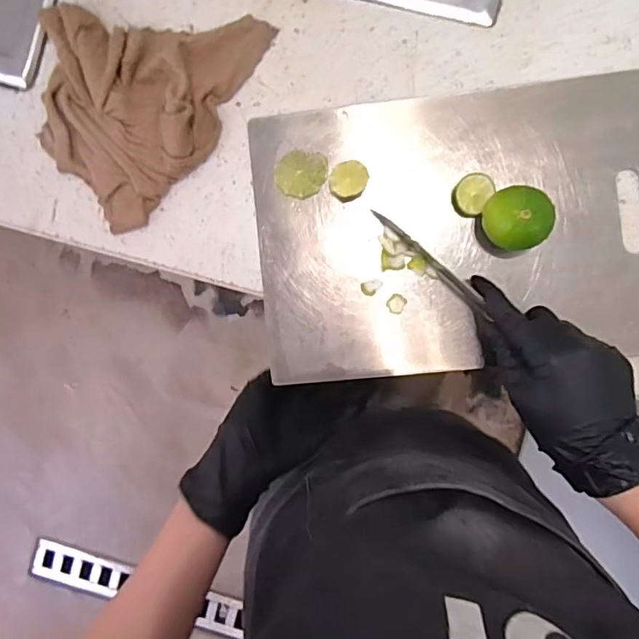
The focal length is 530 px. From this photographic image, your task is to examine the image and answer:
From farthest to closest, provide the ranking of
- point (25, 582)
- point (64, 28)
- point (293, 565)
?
point (25, 582) → point (64, 28) → point (293, 565)

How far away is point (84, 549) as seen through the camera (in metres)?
1.24

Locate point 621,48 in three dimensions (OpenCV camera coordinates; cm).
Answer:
(24.2, -22.1, 43.2)

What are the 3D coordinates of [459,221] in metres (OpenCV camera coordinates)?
(0.114, -0.083, 0.441)

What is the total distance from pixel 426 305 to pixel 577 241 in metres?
0.13

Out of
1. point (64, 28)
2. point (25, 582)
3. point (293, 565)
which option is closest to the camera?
point (293, 565)

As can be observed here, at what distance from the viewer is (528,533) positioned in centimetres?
37.9

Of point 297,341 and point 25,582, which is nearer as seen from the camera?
point 297,341

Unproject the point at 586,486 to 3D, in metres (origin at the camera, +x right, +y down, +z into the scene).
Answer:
(0.175, 0.109, 0.371)

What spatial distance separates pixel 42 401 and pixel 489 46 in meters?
1.21

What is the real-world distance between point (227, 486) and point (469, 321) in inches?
9.35

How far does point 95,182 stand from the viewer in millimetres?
439

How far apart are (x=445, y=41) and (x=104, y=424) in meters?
1.13

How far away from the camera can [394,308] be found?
0.44m

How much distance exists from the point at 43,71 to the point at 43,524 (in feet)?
3.75

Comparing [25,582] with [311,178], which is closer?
[311,178]

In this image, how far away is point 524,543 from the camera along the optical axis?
0.37 m

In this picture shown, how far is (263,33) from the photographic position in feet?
1.44

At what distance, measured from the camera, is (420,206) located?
44.1 centimetres

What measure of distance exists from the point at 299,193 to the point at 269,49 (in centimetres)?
12.9

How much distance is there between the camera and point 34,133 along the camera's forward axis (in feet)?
1.46

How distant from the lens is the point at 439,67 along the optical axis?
437mm

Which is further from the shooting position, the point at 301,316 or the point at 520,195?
the point at 301,316
